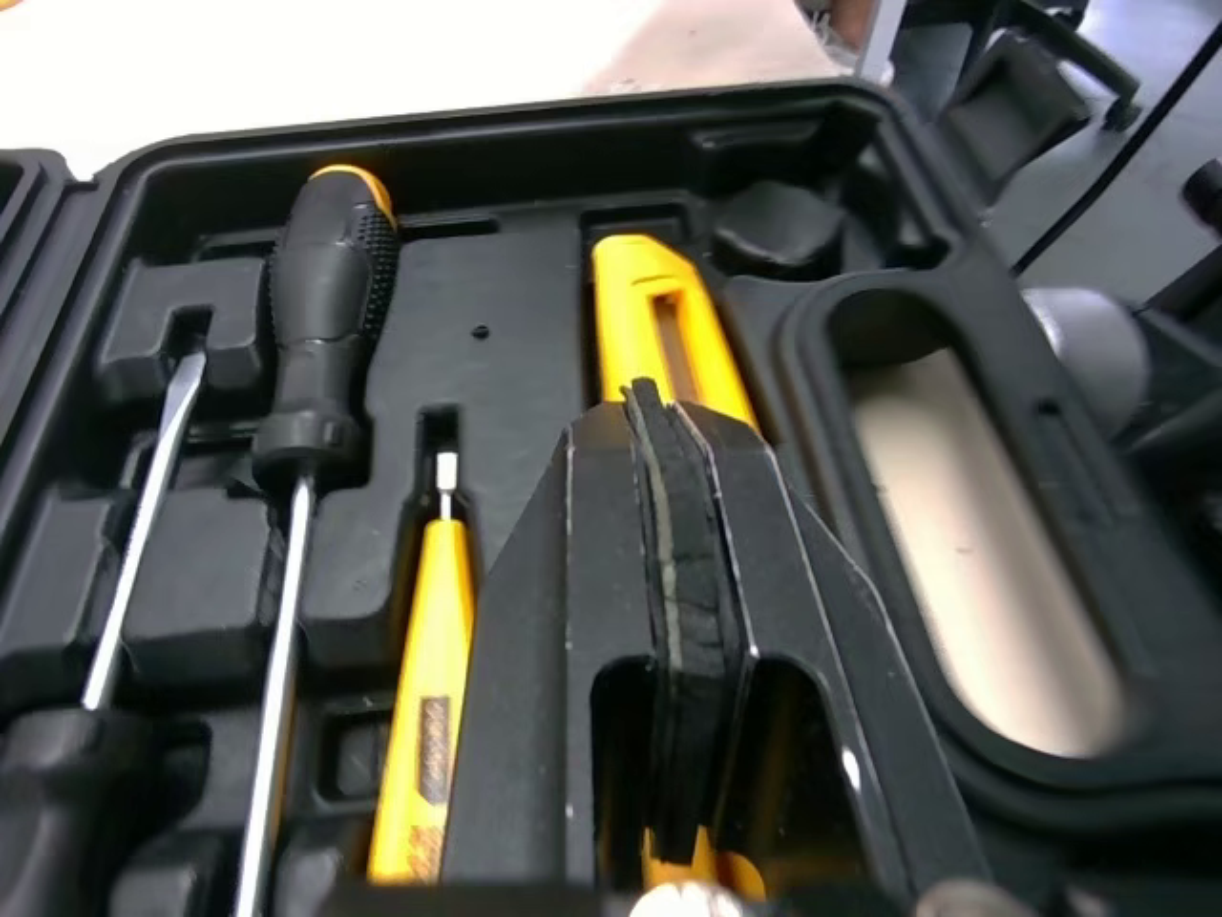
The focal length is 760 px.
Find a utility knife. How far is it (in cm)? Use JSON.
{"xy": [657, 333], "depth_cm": 14.2}
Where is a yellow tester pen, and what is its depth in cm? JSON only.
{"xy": [424, 709], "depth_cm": 10.6}
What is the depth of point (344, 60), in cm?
31.7
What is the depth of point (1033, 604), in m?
0.14
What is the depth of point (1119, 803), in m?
0.09
